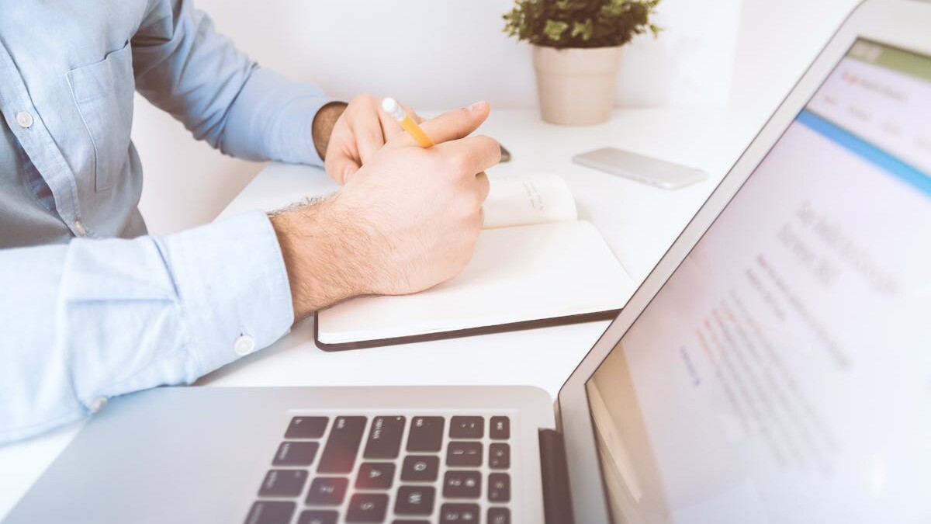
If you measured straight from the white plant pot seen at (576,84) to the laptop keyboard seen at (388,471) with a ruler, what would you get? Measured in 3D, the distance from the white plant pot seen at (576,84) to the laptop keyboard seen at (388,471) is 59.3cm.
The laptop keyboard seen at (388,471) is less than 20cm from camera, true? no
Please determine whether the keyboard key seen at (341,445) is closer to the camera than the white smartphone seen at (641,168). yes
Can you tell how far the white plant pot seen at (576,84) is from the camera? Measured from the camera, the white plant pot seen at (576,84) is 83.9cm away.
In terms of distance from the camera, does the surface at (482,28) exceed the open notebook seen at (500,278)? yes
